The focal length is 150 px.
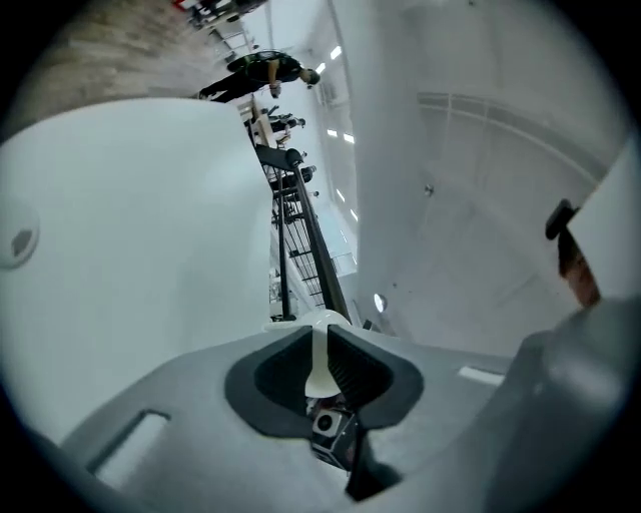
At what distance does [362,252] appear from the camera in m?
4.696

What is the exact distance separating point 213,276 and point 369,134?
3176 millimetres

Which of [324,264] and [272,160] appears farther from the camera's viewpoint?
[272,160]

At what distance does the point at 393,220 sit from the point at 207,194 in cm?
378.4

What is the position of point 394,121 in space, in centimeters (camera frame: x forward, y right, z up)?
(198.0, 131.4, 229.5)

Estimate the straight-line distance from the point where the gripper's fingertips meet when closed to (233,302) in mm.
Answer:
281

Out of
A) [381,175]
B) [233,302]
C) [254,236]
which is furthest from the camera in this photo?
[381,175]

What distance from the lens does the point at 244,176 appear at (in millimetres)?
559

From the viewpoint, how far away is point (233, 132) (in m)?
0.499

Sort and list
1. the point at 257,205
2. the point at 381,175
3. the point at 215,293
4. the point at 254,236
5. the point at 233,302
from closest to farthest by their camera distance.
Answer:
1. the point at 215,293
2. the point at 233,302
3. the point at 254,236
4. the point at 257,205
5. the point at 381,175

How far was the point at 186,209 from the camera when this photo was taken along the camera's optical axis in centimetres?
22.3

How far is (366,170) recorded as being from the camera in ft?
9.083

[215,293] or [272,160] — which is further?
[272,160]

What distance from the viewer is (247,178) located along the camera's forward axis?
23.10 inches

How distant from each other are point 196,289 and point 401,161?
3437 mm

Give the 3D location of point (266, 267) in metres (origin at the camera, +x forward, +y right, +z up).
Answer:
(0.556, -0.197, -0.053)

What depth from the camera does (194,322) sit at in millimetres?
183

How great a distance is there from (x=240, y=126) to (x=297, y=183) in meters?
0.766

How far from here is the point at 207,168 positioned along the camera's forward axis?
304 mm

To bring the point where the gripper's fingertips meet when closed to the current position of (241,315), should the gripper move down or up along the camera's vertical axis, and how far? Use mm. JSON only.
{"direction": "down", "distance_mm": 91}

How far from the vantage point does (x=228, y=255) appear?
1.102 ft

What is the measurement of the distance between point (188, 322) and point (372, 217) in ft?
13.006

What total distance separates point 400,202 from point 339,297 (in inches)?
128.15

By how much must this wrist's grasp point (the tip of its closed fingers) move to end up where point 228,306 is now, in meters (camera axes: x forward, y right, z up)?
(0.171, -0.196, -0.058)

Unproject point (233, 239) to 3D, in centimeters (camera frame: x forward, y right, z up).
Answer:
(37.8, -23.0, 3.6)

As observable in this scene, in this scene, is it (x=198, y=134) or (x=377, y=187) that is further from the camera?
(x=377, y=187)

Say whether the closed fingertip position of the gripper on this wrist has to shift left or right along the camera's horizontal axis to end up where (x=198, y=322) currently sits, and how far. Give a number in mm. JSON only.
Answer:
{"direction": "left", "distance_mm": 198}
